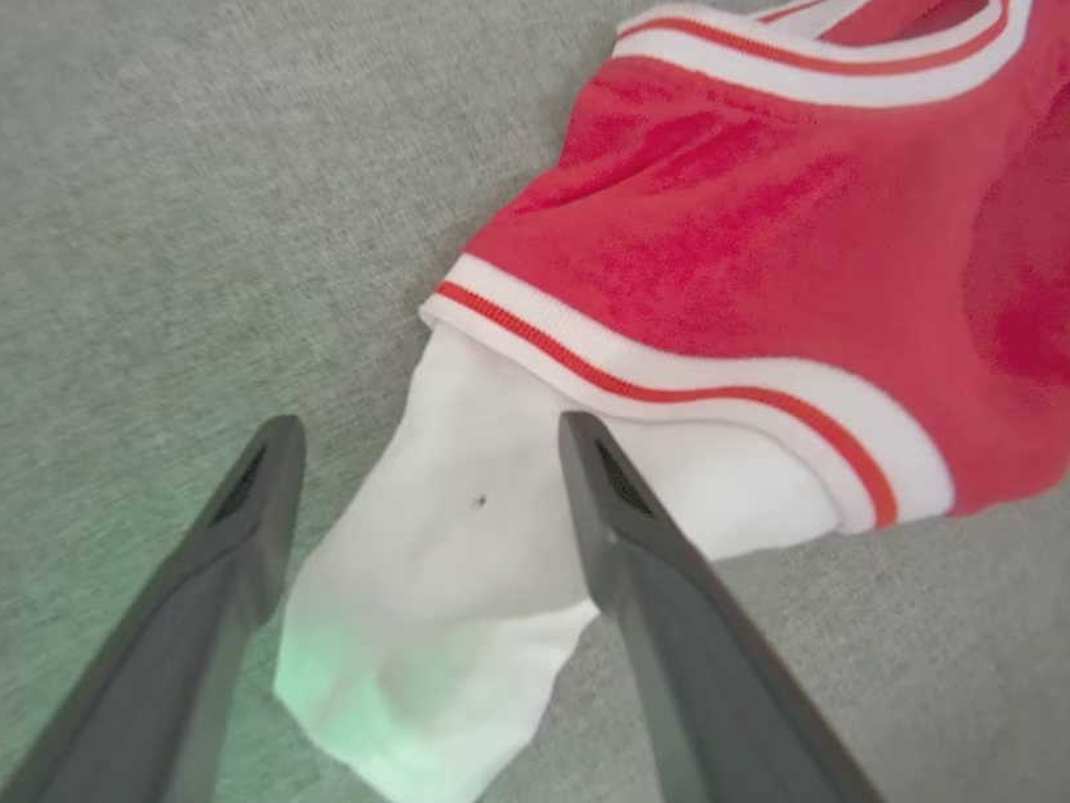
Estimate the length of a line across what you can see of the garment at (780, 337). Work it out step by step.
Real span ≈ 12.7 cm
Opposite edges: (623, 25), (876, 526)
Apparent span = sqrt((876 - 623)^2 + (526 - 25)^2) = 561 px
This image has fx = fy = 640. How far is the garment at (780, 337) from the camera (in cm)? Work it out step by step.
Depth = focal length * real span / apparent span = 640 * 12.7 / 561 = 14.5 cm
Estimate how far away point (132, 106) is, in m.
0.158
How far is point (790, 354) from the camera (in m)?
0.136
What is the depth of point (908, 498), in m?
0.126
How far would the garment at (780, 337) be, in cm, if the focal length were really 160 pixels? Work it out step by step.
Depth = focal length * real span / apparent span = 160 * 12.7 / 561 = 3.6 cm
